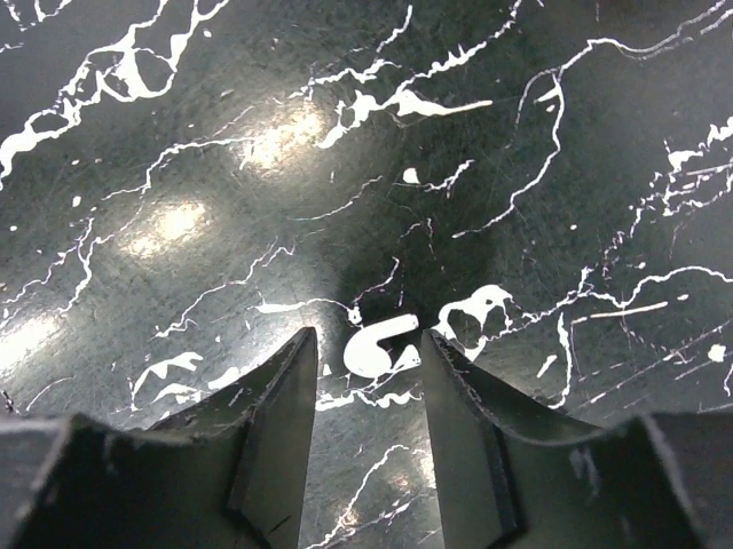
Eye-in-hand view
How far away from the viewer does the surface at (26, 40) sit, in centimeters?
Approximately 17.0 centimeters
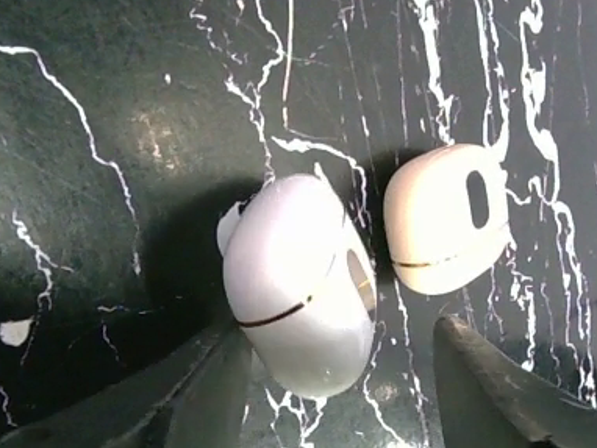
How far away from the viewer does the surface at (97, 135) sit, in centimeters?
Approximately 13.3 centimeters
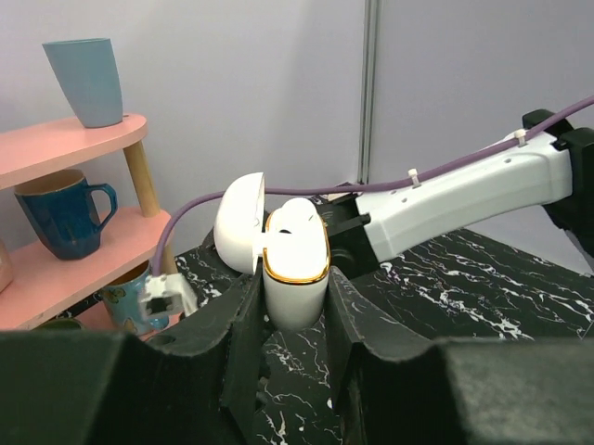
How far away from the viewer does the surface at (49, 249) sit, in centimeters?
Approximately 50.0 centimeters
